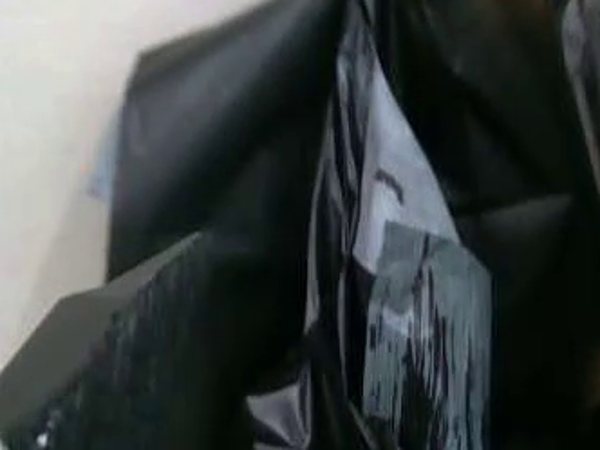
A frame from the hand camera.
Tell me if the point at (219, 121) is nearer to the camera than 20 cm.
No

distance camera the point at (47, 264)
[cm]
30.9

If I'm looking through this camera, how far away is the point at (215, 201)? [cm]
28.5

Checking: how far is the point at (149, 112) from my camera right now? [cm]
27.5

